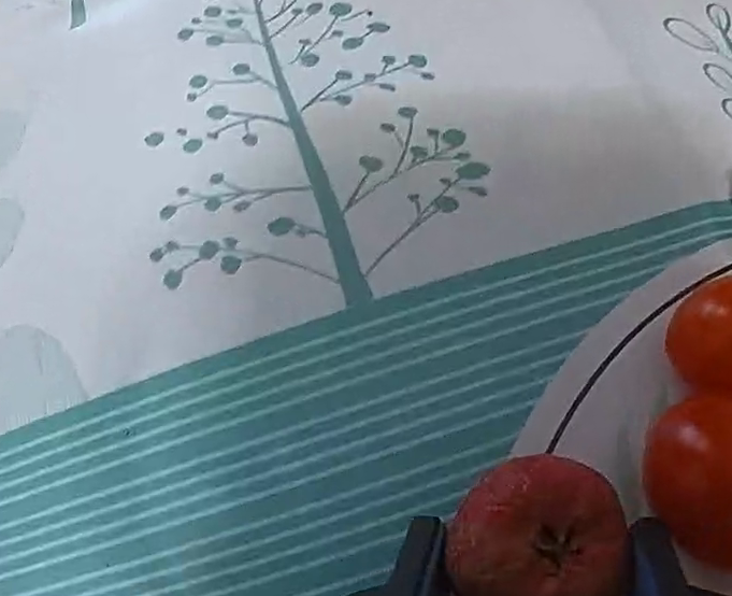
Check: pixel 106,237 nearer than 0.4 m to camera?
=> Yes
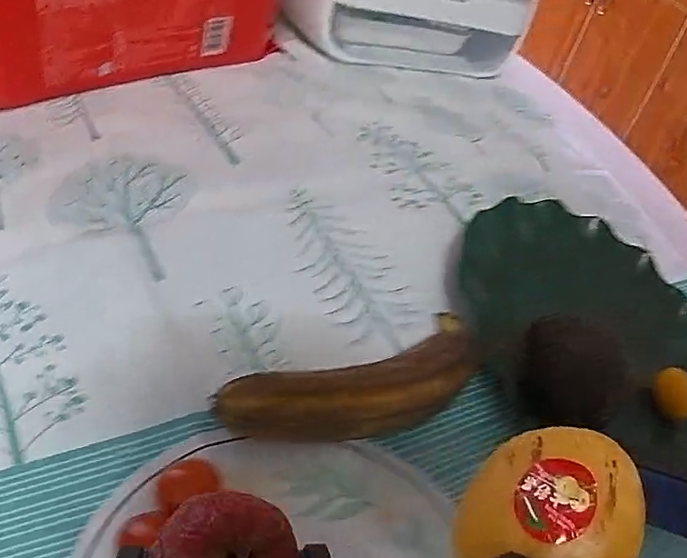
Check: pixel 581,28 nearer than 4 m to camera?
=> Yes
